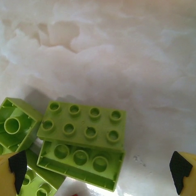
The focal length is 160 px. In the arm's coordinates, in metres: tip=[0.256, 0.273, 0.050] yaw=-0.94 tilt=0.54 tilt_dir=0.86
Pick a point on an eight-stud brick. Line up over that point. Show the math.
Eight-stud brick: at (82, 125)
Where the gripper would land: (101, 151)
Offset right in the image ≈ -0.015 m
Offset up in the image ≈ 0.018 m
Image right, in the arm's axes = (cos(yaw), sin(yaw)) = (cos(-0.94), sin(-0.94)) = (0.590, -0.808)
Image up, in the arm's axes = (-sin(yaw), cos(yaw)) = (0.808, 0.590)
Move = offset right × image right + offset up × image up = -0.015 × (0.590, -0.808) + 0.018 × (0.808, 0.590) = (0.006, 0.023) m
Goal = tip + move = (0.256, 0.273) + (0.006, 0.023) = (0.262, 0.296) m
Distance to move = √(0.006² + 0.023²) = 0.024 m
Lined up before the move (within 0.02 m)? 0.024 ≥ 0.02, so no
